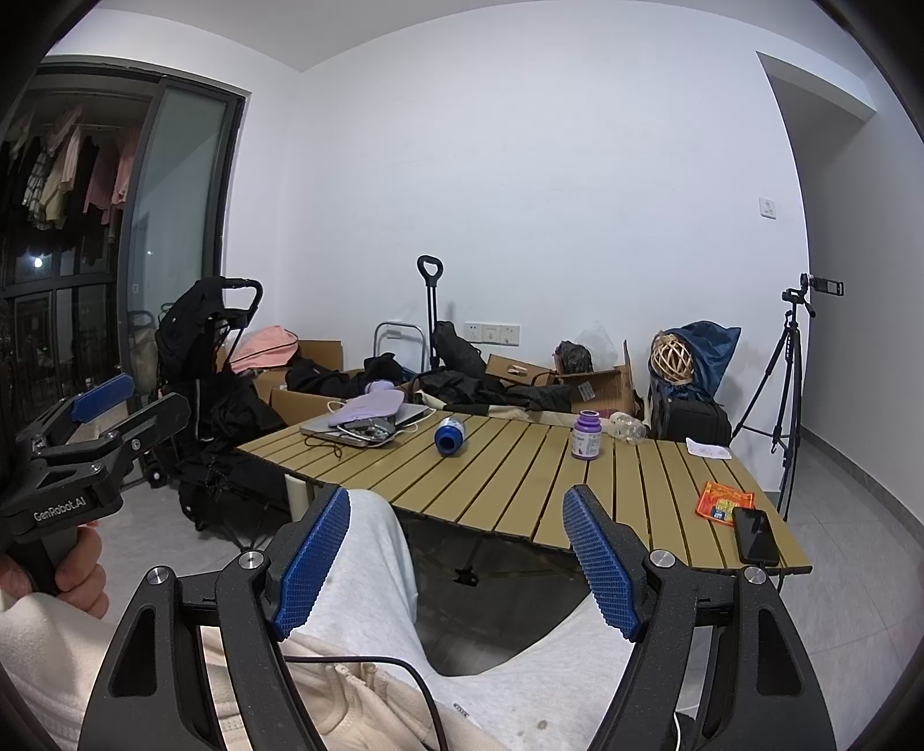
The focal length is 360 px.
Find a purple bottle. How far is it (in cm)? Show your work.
Pixel: (585, 437)
Edges: (584, 459), (588, 410)
Apparent size = √((588 - 584)² + (459 - 410)²) = 49 px
Real size ≈ 10.6 cm
Depth = focal length × real size / apparent size = 360 × 10.6 / 49 = 77.9 cm
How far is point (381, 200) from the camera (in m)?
1.59
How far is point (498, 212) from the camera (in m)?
1.41
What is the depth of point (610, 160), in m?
1.18
